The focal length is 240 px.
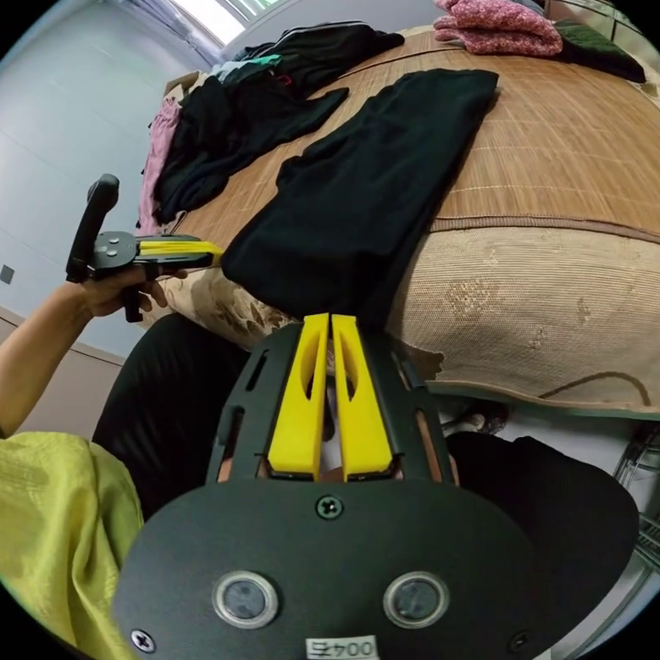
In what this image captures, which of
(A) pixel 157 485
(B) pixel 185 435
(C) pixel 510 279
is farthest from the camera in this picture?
(B) pixel 185 435

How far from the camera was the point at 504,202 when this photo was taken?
154 millimetres

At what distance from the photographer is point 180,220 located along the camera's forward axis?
26.28 inches

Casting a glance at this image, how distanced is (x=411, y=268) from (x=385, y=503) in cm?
18.1

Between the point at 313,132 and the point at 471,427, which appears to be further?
the point at 471,427

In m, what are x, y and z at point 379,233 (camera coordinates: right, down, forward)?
(0.044, -0.086, 0.197)

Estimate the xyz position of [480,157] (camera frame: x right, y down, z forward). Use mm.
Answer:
(160, -184, 180)

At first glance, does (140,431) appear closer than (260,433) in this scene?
No

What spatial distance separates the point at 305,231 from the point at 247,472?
0.235 m

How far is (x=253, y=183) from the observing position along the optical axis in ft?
1.448

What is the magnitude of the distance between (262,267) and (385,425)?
0.764 ft

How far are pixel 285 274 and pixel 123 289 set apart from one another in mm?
267

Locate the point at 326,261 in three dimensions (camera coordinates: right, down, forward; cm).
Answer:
(-0.3, -6.5, 21.7)

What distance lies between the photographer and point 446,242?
177 mm

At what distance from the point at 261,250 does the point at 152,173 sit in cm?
82.2

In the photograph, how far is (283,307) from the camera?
0.247 meters

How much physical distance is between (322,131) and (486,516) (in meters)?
0.575

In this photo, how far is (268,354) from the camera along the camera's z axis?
9.4cm

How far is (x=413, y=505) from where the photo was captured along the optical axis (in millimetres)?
44

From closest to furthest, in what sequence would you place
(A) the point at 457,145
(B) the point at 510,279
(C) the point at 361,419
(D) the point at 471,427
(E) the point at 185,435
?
1. (C) the point at 361,419
2. (B) the point at 510,279
3. (A) the point at 457,145
4. (E) the point at 185,435
5. (D) the point at 471,427

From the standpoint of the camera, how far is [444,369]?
0.240m

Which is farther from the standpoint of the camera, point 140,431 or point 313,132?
point 313,132

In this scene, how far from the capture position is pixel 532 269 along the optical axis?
0.441 feet
